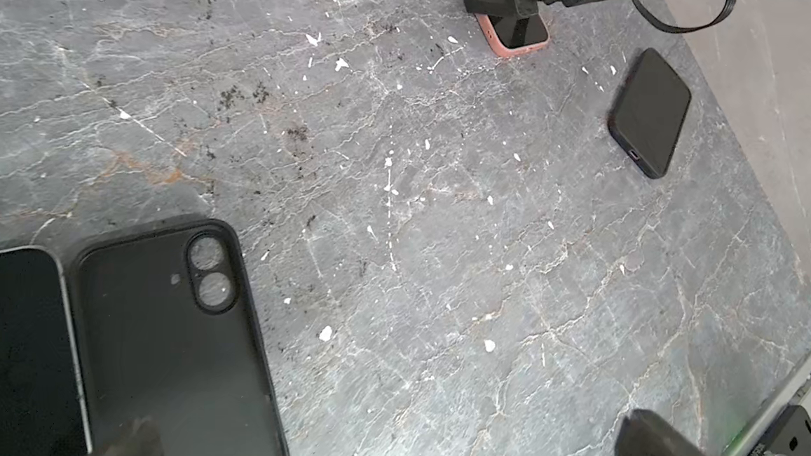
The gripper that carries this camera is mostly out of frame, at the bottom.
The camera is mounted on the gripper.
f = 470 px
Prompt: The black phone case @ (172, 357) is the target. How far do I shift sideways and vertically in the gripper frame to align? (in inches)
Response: 4.1 inches to the left and 3.2 inches down

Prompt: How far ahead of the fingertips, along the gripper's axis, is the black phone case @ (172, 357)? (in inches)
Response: about 4.0 inches

